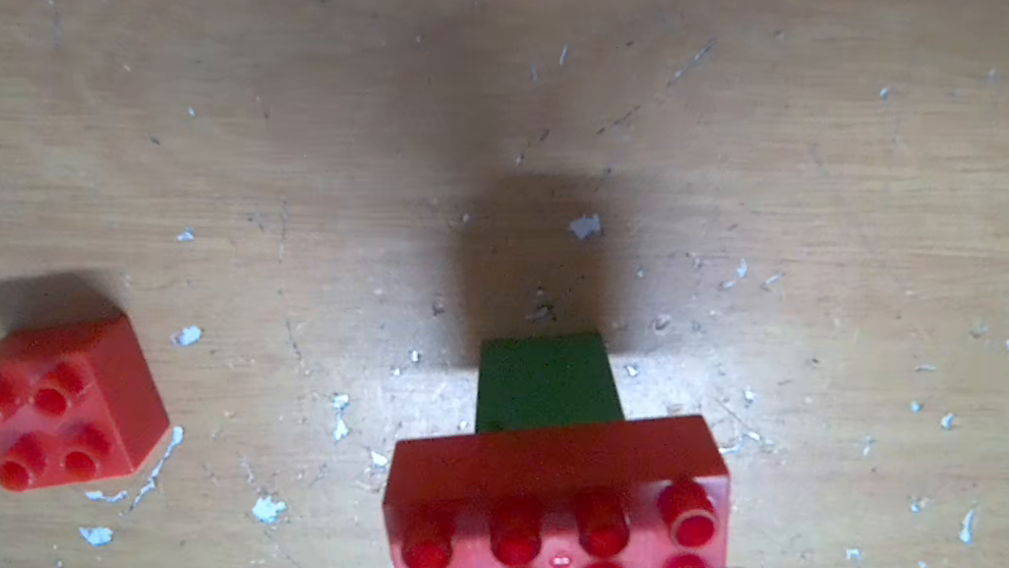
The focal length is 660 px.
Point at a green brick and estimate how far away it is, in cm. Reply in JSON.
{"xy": [544, 379], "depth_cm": 15.4}
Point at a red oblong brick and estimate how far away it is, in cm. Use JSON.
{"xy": [559, 502], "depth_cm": 11.5}
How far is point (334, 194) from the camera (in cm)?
15.4
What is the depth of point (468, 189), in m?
0.155
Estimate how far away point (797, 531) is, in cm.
19.8
